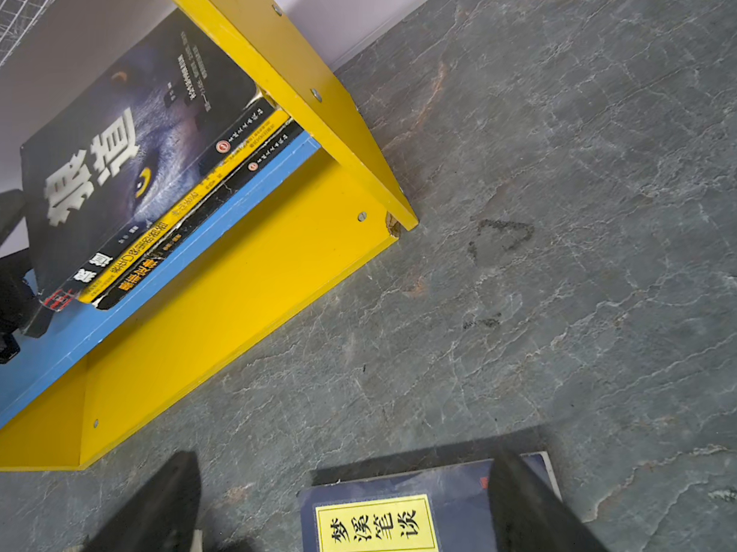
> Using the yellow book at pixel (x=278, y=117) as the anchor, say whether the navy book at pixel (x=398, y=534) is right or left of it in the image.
Right.
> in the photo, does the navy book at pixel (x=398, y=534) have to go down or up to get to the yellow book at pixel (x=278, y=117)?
Up.
